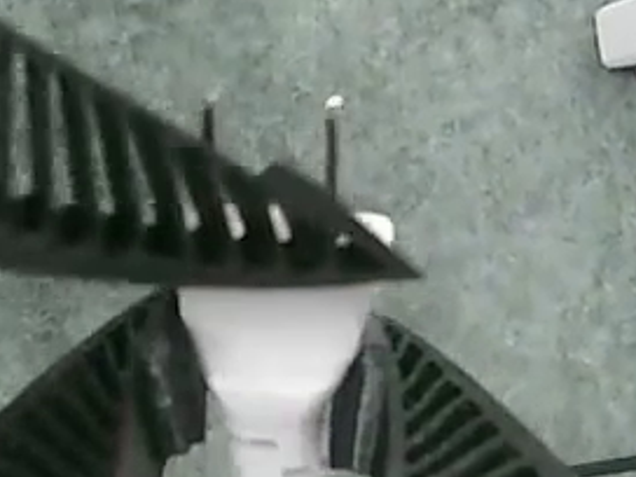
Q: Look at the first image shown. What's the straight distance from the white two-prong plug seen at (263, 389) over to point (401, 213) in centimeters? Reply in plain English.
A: Approximately 22.2 cm.
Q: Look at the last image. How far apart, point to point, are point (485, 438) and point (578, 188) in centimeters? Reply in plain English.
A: Straight line: 26.2 cm.
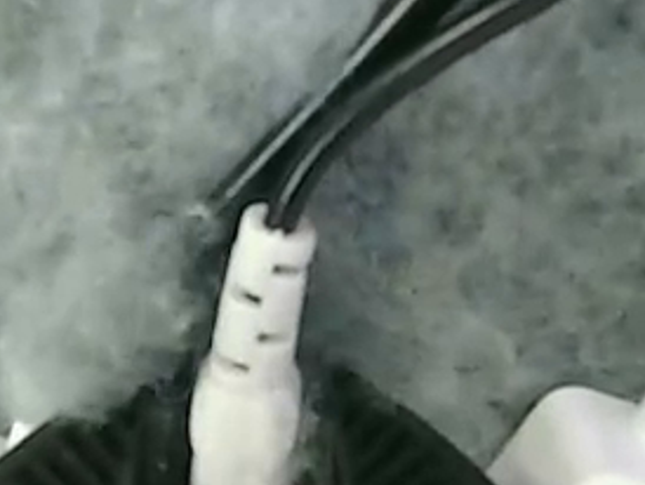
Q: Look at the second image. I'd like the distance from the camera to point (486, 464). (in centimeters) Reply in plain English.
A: Approximately 12.0 cm.
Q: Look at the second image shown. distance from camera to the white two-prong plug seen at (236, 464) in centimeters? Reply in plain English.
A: 10.6 cm.
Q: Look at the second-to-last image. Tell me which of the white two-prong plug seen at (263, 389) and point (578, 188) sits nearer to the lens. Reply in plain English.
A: The white two-prong plug seen at (263, 389), it seems.
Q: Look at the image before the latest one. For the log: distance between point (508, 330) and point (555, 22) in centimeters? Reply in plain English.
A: About 10.5 cm, straight-line.
